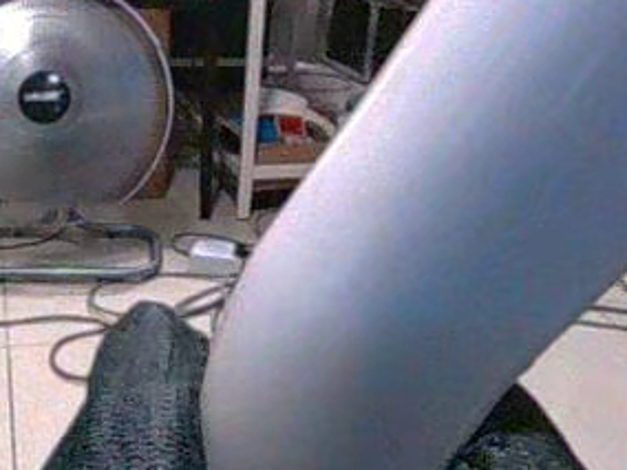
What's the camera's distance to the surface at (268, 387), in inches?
It's 2.5 inches away.

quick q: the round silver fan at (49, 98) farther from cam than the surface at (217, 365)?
Yes

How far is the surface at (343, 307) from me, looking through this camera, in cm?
6.2 centimeters.

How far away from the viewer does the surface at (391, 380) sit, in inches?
Estimated at 2.4 inches.

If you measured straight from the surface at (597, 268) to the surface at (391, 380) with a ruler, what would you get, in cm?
Looks like 1.6 centimeters.

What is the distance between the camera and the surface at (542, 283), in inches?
The depth is 2.5 inches.

